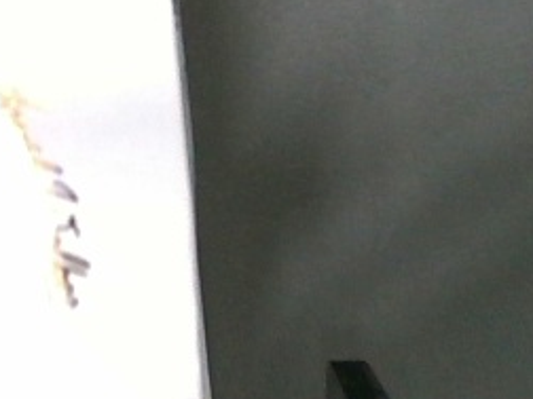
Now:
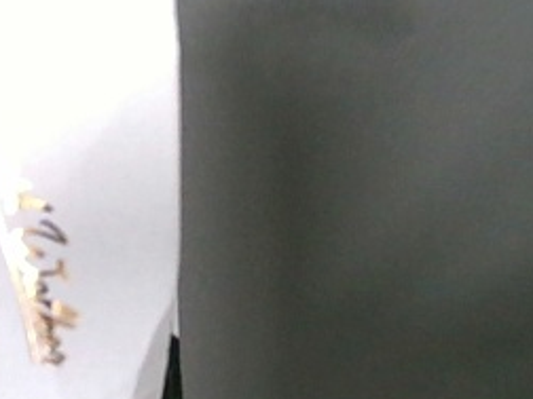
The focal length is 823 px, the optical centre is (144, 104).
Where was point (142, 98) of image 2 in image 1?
moved
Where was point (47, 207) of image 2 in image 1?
moved
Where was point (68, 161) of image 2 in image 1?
moved
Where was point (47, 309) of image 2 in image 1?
moved
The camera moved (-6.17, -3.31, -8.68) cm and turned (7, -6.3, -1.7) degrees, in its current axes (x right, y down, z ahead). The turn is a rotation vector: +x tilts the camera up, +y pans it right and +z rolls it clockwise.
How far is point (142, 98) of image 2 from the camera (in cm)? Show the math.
Match in image 1: it moved, so can't triangulate
Depth by eye ≈ 9.9 cm
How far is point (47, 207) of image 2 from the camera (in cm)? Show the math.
Match in image 1: it moved, so can't triangulate
Depth by eye ≈ 9.8 cm
